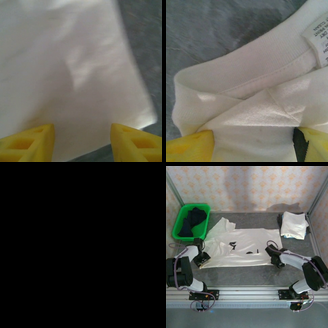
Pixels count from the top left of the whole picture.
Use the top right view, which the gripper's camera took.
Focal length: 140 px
How much do the fingers need to go left or right to get in line with the ribbed collar at 256,65?
Right 0.002 m

wrist cam says up or down from the tool axis for the ribbed collar at 256,65?
Up

The ribbed collar at 256,65 is how far from the camera?
0.078 m

